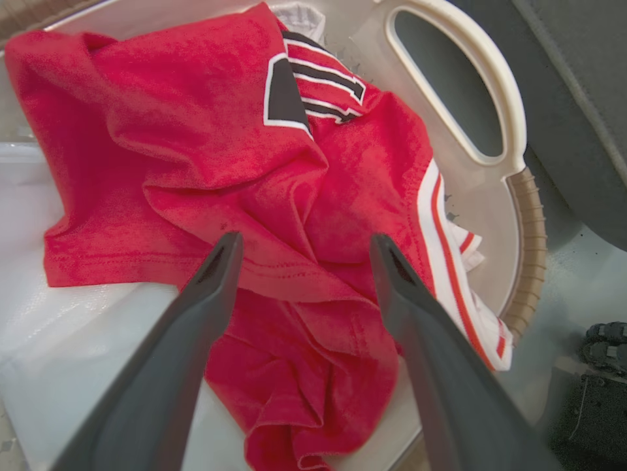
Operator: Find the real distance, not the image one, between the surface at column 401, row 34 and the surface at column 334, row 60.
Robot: 4.1 centimetres
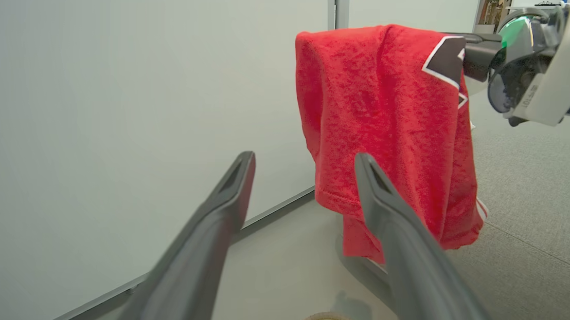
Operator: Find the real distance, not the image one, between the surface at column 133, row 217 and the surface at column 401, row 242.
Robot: 64.9 centimetres
